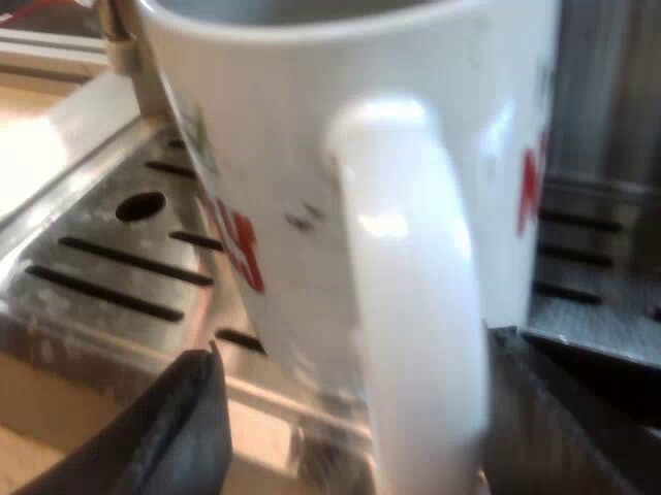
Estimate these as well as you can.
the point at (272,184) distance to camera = 11.4 centimetres
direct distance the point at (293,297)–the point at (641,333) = 9.2 centimetres
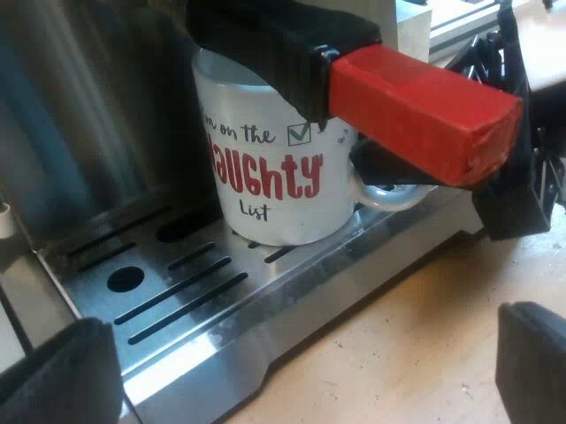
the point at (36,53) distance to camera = 25.4 centimetres
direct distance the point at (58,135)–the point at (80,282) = 7.7 centimetres
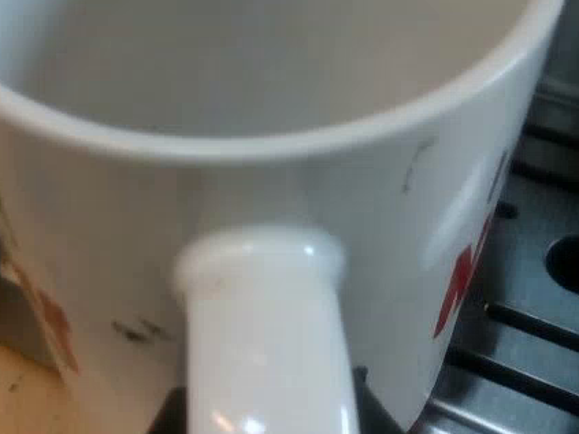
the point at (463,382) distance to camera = 19.2 centimetres
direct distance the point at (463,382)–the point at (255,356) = 12.0 centimetres
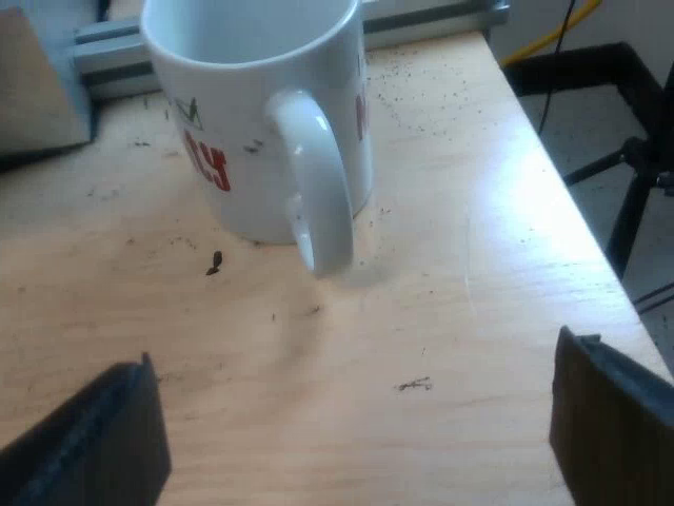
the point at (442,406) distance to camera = 24.0 centimetres
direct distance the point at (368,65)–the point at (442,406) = 21.7 centimetres
